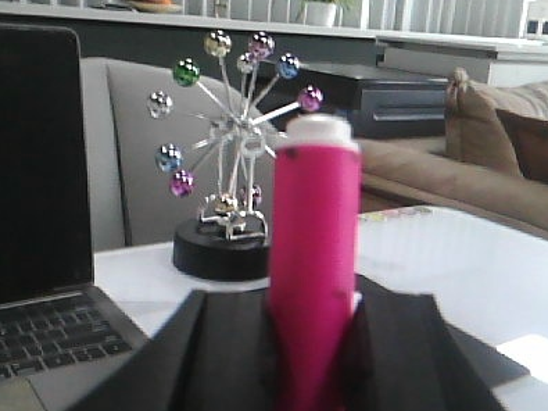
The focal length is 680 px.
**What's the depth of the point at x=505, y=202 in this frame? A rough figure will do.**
128 cm

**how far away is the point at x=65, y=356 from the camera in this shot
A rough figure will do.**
45 cm

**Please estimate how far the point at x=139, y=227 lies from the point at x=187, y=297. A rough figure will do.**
76 cm

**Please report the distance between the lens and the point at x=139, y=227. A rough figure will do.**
85 cm

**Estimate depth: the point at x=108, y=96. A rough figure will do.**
88 cm

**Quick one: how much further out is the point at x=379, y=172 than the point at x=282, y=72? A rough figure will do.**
90 cm

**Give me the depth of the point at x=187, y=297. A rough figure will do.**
11 cm

